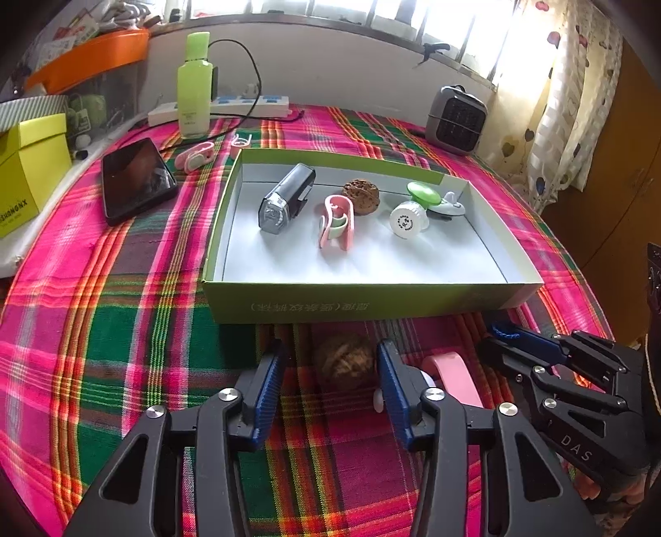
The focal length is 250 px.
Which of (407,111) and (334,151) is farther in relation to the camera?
(407,111)

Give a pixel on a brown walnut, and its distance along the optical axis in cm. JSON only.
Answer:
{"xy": [345, 364], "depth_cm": 11.3}

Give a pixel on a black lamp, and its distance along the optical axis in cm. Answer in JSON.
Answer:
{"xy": [285, 198], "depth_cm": 16.2}

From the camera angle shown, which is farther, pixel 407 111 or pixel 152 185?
pixel 407 111

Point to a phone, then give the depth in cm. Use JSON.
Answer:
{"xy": [134, 178], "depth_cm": 18.1}

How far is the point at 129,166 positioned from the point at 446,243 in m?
0.337

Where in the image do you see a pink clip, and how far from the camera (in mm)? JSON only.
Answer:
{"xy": [337, 223], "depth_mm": 181}

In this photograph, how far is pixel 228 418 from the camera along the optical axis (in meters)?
0.069

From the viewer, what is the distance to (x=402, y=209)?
0.186 metres

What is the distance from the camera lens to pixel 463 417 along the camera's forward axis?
6.3 centimetres

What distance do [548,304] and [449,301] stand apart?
172mm

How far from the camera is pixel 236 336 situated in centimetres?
12.8

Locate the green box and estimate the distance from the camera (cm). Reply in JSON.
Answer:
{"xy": [372, 300], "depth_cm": 12.8}

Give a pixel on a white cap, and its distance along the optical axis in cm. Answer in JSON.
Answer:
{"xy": [407, 219], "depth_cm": 18.8}

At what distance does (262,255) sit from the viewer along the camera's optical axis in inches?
6.39

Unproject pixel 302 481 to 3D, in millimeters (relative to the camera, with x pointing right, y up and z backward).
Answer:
(-13, -91, -89)

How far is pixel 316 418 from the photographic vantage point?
0.109m

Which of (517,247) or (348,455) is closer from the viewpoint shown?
(348,455)

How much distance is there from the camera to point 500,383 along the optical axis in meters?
0.135

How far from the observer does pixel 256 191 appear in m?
0.206

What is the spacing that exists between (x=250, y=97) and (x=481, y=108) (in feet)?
1.411

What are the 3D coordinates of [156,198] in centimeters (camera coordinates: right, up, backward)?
(-15.0, 7.1, -17.4)

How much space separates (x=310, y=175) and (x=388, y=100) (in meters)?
0.533
